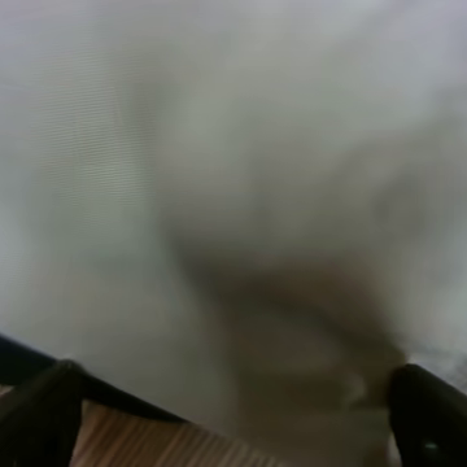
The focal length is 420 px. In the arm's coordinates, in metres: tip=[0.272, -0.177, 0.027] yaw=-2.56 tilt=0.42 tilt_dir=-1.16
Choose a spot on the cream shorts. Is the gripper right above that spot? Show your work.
Cream shorts: at (252, 195)
Spot straight below the gripper: (228, 356)
Offset right in the picture ≈ 0.005 m
Offset up in the picture ≈ 0.044 m
Picture right, in the arm's axes = (cos(yaw), sin(yaw)) = (cos(-2.56), sin(-2.56)) = (-0.836, -0.549)
Picture up, in the arm's axes = (-sin(yaw), cos(yaw)) = (0.549, -0.836)
Move = offset right * picture right + offset up * picture up = 0.005 * (-0.836, -0.549) + 0.044 * (0.549, -0.836) = (0.020, -0.040) m
Goal = tip + move = (0.272, -0.177) + (0.020, -0.040) = (0.292, -0.217) m
Distance to move = sqrt(0.020^2 + (-0.040)^2) = 0.045 m
Lined up (within 0.02 m)? 0.045 >= 0.02, so no
